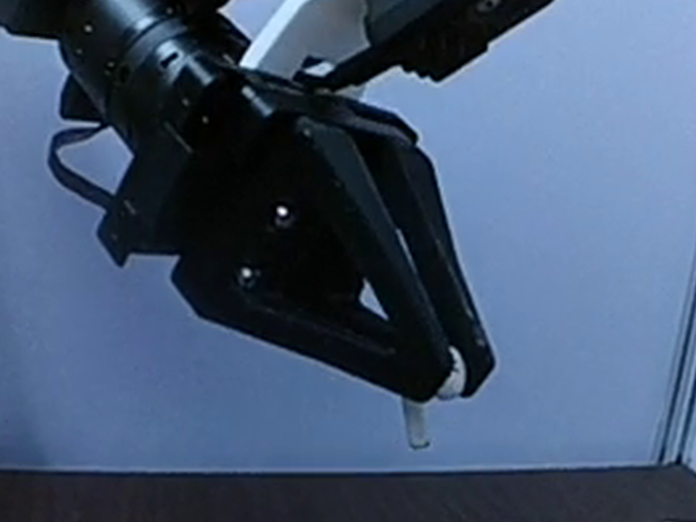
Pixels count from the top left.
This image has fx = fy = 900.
please estimate depth for the spot at (209, 388)
Use a full sentence. The spot at (209, 388) is at a depth of 80 centimeters.
what is distance of the spot at (180, 380) to the camera
Use a full sentence. The camera's distance to the spot at (180, 380) comes out to 79 centimeters.
Does the spot at (156, 175) appear closer to the camera than the spot at (262, 391) in this picture? Yes or no? yes
Compared with the spot at (565, 367), is the spot at (489, 496) farther from the camera? Yes or no? no
